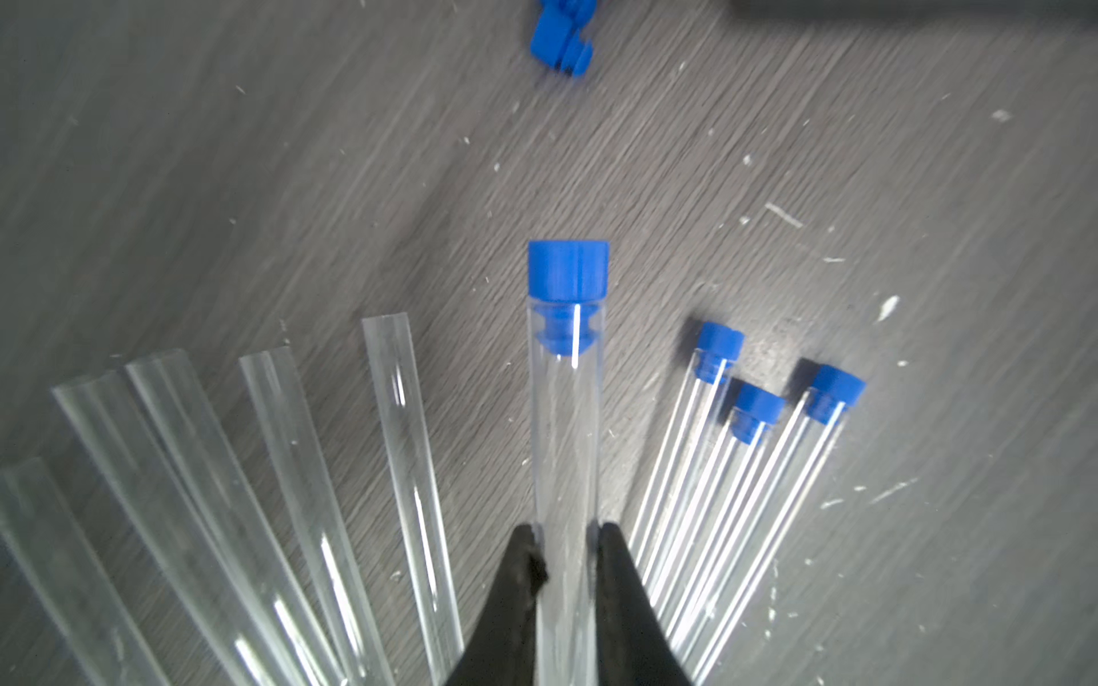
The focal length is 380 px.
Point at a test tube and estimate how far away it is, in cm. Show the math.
Pixel: (692, 434)
Edges: (657, 455), (701, 470)
Size in pixels = sqrt((701 - 657)^2 + (470 - 455)^2) = 46 px
Physical size ≈ 1.9 cm
Distance = focal length * physical size / size in pixels = 380 * 1.9 / 46 = 15.7 cm
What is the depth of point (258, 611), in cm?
15.6
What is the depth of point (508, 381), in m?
0.152
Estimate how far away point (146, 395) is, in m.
0.147
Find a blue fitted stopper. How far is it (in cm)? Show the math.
Pixel: (836, 387)
Edges: (819, 421), (845, 372)
Size in pixels = sqrt((845 - 819)^2 + (421 - 372)^2) = 55 px
Physical size ≈ 2.0 cm
Distance = focal length * physical size / size in pixels = 380 * 2.0 / 55 = 13.8 cm
